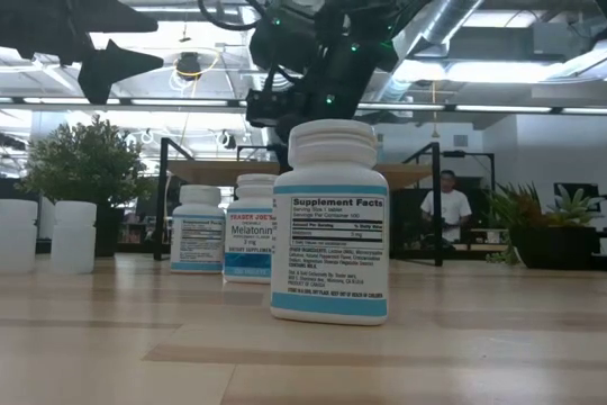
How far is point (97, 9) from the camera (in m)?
0.372
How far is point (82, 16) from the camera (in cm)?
35.2
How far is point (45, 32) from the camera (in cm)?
37.6
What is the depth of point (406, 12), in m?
0.389
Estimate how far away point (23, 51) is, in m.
0.395
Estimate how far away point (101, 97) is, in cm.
45.9
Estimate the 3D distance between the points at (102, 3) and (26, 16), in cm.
7.6
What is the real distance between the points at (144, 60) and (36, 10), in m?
0.110
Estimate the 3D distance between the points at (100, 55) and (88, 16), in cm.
9.0
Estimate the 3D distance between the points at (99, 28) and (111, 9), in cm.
2.6
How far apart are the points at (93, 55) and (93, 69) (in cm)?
1.7
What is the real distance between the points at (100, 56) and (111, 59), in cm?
1.6
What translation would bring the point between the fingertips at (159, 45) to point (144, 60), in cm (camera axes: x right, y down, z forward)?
-2.4, 0.9, 2.0
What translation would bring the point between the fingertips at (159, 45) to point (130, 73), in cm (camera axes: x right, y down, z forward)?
-4.0, 2.5, 1.9
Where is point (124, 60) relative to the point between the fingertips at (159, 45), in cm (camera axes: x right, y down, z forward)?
-4.7, 1.0, 1.8
